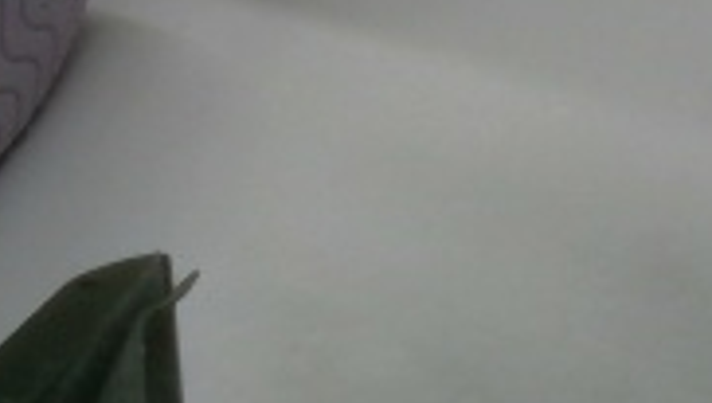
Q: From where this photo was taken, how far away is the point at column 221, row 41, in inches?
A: 7.4 inches
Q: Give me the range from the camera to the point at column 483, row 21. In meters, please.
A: 0.186 meters
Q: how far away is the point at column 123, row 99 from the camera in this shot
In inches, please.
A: 7.1 inches
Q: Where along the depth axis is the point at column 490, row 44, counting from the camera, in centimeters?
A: 18.2 centimeters
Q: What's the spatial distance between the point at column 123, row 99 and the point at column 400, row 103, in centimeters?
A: 5.8 centimeters
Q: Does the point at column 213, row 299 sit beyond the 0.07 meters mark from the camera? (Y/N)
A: Y
